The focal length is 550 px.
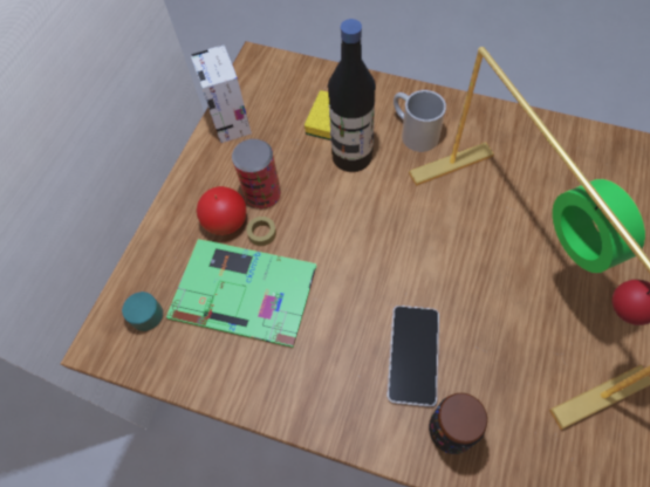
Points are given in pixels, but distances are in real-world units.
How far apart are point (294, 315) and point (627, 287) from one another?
0.473 metres

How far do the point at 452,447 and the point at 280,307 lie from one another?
330mm

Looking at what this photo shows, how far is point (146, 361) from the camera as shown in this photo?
2.834 feet

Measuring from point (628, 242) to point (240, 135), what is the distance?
0.699 metres

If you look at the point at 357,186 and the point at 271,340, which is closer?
the point at 271,340

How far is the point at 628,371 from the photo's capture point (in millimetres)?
807

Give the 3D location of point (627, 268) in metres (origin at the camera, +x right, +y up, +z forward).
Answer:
(0.499, -0.042, 0.893)

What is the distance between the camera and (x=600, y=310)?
863mm

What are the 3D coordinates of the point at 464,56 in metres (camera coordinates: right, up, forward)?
(0.605, 0.812, 2.355)

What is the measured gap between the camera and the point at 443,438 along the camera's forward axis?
716mm

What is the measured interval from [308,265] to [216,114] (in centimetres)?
31.9

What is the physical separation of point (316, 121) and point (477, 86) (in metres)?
1.473

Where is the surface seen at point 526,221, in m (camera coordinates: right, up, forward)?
(0.349, 0.037, 0.942)

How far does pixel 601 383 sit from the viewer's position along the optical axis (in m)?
0.812

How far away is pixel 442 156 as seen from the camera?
3.325 feet

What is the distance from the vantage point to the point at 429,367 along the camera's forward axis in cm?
82.9

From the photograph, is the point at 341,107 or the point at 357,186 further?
the point at 357,186

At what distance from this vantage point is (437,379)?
0.821m

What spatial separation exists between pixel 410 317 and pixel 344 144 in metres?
0.310

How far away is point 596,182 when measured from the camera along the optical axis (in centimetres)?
68.5
